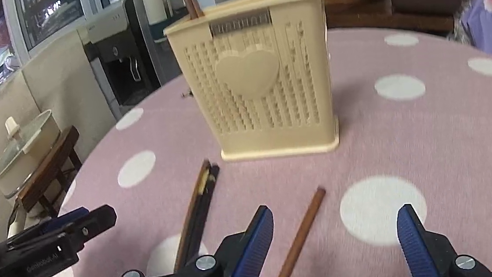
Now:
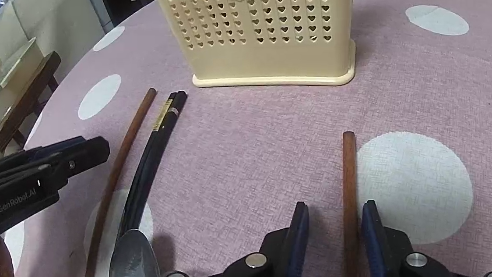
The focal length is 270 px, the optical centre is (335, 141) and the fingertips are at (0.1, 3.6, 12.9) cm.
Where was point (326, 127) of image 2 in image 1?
[324, 180]
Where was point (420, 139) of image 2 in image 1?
[388, 179]
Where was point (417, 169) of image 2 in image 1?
[387, 199]
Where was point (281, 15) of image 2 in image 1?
[285, 107]
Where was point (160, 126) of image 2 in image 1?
[204, 190]
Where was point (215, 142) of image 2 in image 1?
[247, 198]
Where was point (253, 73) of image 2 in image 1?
[269, 149]
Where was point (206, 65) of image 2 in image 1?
[234, 144]
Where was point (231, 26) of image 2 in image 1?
[251, 116]
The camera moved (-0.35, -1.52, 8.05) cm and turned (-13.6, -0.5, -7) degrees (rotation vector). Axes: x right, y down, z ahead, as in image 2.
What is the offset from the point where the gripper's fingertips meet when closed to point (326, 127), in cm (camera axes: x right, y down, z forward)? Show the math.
Match in image 1: (324, 180)
Lens distortion: too large to triangulate
Estimated depth ≈ 16.6 cm
Right of the camera = (x − centre x) × depth ÷ focal length = (326 − 335) × 16.6 ÷ 270 = -0.6 cm
Down from the camera = (y − centre y) × depth ÷ focal length = (127 − 141) × 16.6 ÷ 270 = -0.9 cm
From the fingertips = (right, down, depth) − fingertips = (-0.6, -0.9, 16.6) − (0.1, 3.6, 12.9) = (-0.7, -4.5, 3.7) cm
Would closing now pinch that exact spot? no
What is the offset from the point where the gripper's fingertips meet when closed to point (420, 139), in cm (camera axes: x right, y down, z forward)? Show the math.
Match in image 1: (388, 179)
Lens distortion: too large to triangulate
Estimated depth ≈ 15.7 cm
Right of the camera ≈ 5.2 cm
Down from the camera ≈ -0.1 cm
From the fingertips = (right, down, depth) − fingertips = (5.2, -0.1, 15.7) − (0.1, 3.6, 12.9) = (5.1, -3.7, 2.8) cm
Would closing now pinch that exact spot? no
